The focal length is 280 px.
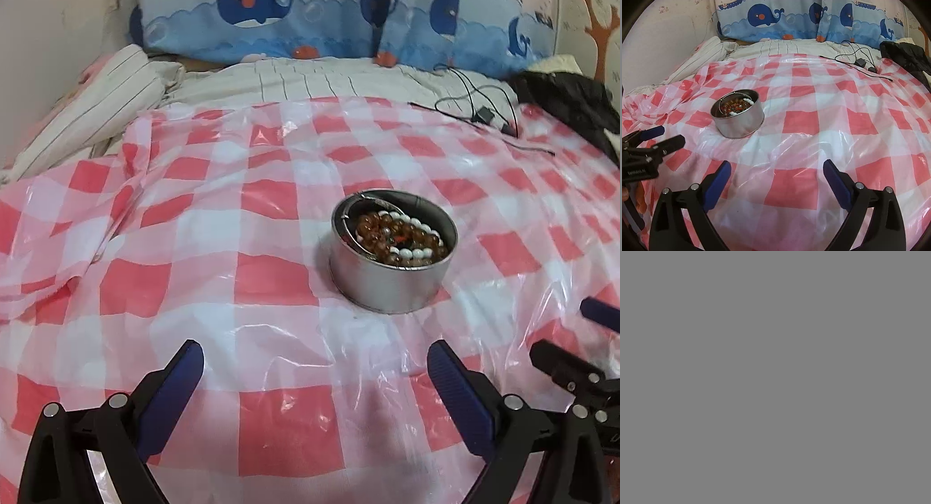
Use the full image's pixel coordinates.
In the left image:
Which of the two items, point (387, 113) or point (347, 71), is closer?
point (387, 113)

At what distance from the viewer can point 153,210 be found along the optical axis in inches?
10.17

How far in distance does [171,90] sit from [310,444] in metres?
0.89

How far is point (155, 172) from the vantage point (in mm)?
326

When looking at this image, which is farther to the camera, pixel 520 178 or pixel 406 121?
pixel 406 121

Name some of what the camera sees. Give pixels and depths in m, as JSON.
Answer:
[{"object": "checked sheet", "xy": [271, 421], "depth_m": 0.133}]

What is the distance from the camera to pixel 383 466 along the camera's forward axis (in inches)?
4.39

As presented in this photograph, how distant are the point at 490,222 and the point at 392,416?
21.5 cm

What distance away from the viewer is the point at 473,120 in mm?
548

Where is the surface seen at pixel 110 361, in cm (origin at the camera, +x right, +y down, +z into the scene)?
(-14.1, 7.5, 14.7)

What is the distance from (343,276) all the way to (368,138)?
276mm

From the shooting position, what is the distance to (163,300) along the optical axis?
173 millimetres

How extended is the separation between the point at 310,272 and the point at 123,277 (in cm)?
14.8

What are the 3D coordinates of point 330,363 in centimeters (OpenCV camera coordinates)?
(1.2, 6.6, 15.4)

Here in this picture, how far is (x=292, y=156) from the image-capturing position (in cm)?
34.3

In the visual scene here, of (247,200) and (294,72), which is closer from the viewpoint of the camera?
(247,200)

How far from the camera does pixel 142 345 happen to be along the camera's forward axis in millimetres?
149

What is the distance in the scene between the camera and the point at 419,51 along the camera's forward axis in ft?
2.18
